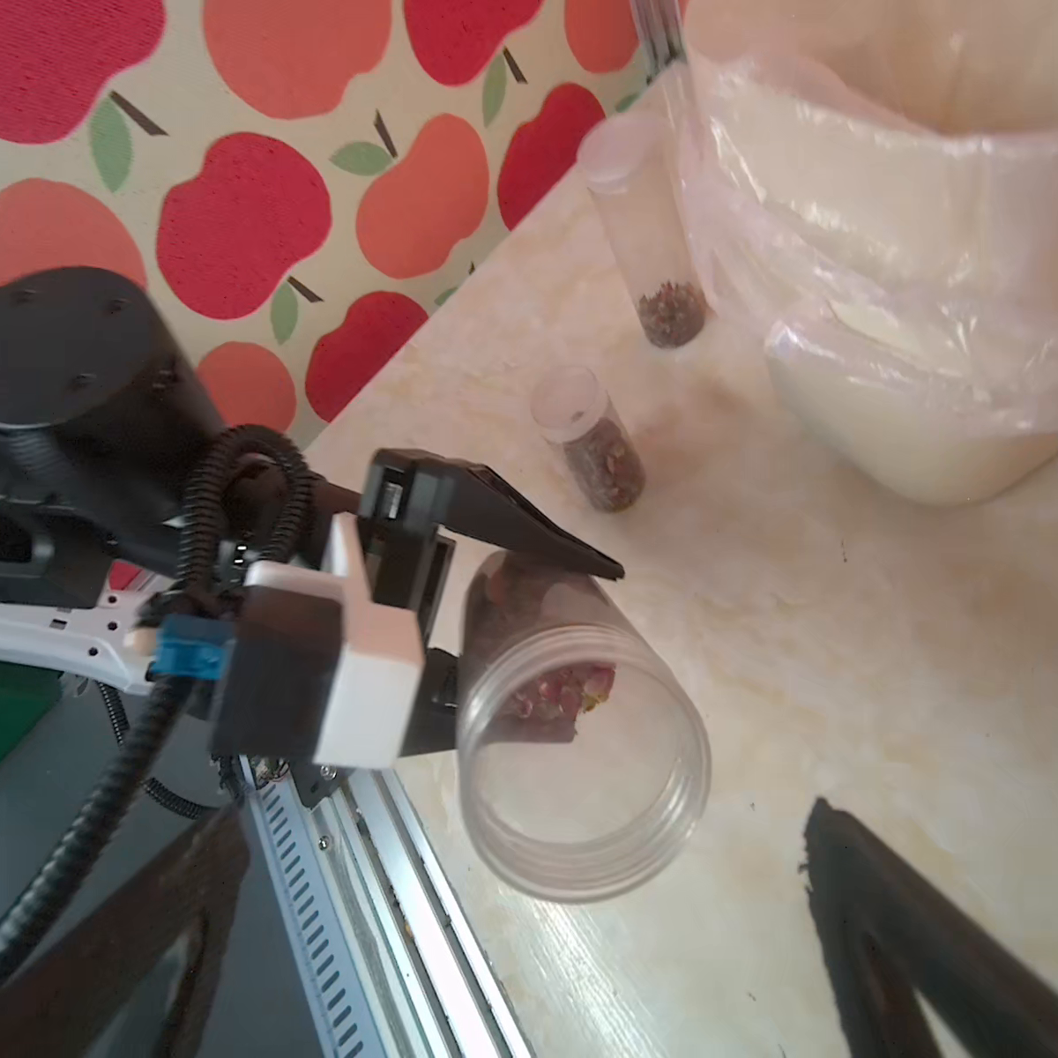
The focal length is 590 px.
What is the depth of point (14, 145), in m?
0.483
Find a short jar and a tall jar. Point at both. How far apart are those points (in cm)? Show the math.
Short jar: pixel (592, 441), depth: about 41.9 cm
Tall jar: pixel (647, 249), depth: about 45.6 cm
Offset across the image: about 14.9 cm
Depth offset = 45.6 - 41.9 = 3.7 cm
Total distance = sqrt(offset across the image^2 + depth offset^2) = sqrt(14.9^2 + 3.7^2) = 15.4 cm
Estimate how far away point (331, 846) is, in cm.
47.4
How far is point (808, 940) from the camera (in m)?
0.323
